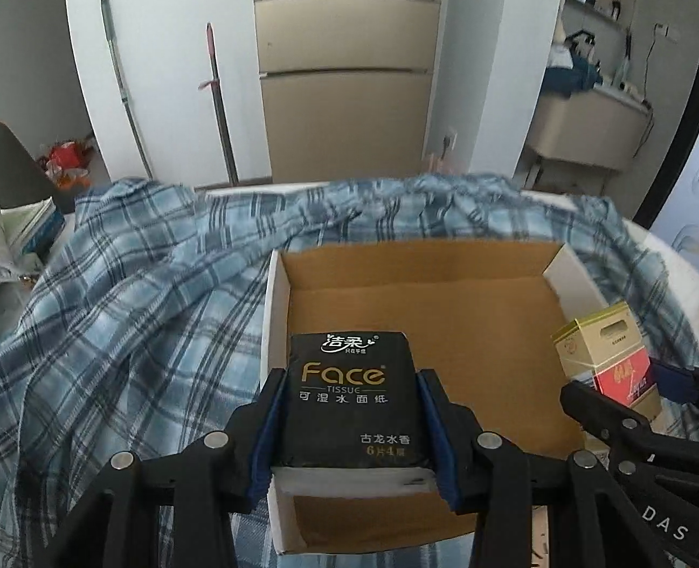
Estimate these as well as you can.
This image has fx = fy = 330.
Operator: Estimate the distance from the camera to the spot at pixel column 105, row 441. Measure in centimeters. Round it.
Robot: 16cm
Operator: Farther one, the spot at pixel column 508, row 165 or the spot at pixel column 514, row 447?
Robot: the spot at pixel column 508, row 165
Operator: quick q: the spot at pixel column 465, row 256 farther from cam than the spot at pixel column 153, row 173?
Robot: no
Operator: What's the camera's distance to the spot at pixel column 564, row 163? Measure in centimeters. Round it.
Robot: 171cm
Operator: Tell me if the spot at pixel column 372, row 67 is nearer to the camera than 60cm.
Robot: no
